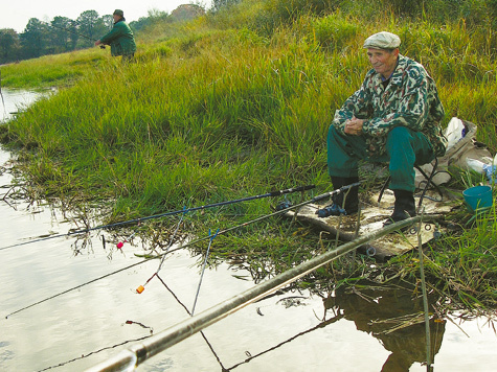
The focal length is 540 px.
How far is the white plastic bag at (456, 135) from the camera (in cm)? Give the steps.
Edges: (461, 120), (446, 150)
Physical size ≈ 26.8 cm
Size in pixels = √((461 - 446)² + (150 - 120)²) = 34 px
Depth = focal length · physical size / size in pixels = 540 · 26.8 / 34 = 425.6 cm
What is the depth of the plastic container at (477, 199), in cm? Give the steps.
Edges: (462, 196), (492, 196)
Physical size ≈ 19.3 cm
Size in pixels = 492 - 462 = 30 px
Depth = focal length · physical size / size in pixels = 540 · 19.3 / 30 = 347.4 cm
